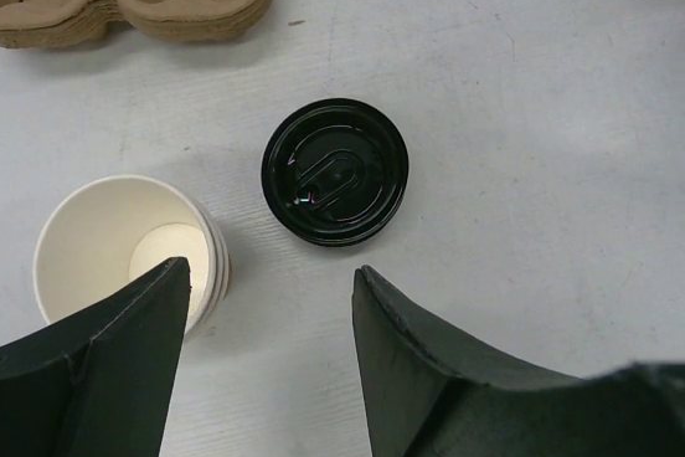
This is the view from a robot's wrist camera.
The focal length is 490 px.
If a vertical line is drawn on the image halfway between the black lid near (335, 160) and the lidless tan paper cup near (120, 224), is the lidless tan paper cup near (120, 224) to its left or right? Left
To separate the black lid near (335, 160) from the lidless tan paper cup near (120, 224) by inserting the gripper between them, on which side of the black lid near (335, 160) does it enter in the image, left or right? Left
